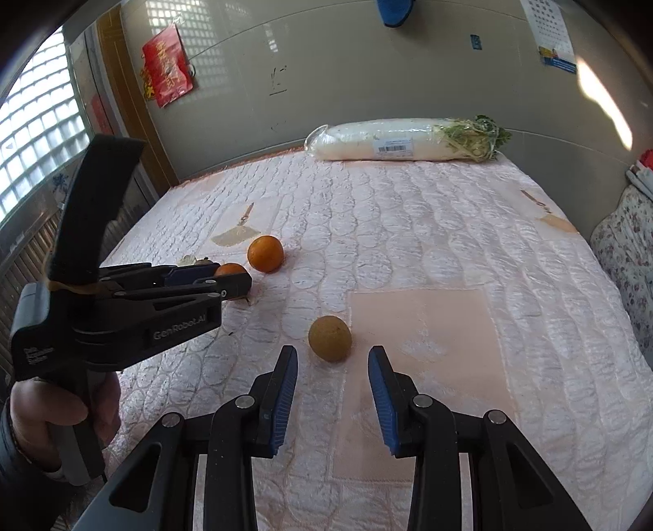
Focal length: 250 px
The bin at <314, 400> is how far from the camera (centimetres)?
I'd need a view that shows the bin, and this one doesn't.

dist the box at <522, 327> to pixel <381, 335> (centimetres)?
The camera can't see the box from here.

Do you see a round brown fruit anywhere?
yes

